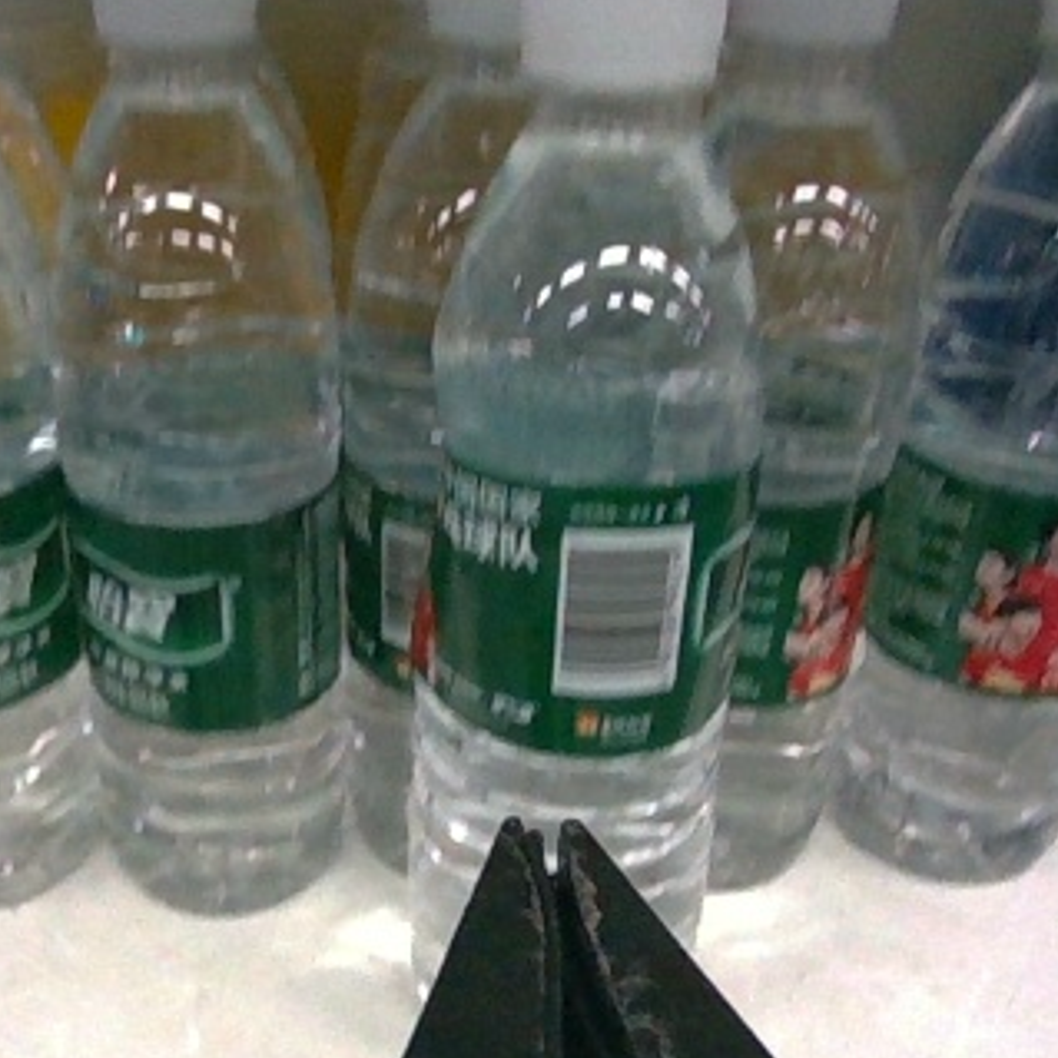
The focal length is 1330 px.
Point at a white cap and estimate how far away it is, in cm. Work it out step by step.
Position in the image: (625, 21)
Edge pixels: (525, 19), (721, 19)
Size in pixels = 721 − 525 = 196 px
Real size ≈ 2.9 cm
Depth = focal length × real size / size in pixels = 1330 × 2.9 / 196 = 19.7 cm
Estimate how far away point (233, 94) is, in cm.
26.1
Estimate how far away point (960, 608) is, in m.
0.312
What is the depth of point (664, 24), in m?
0.196
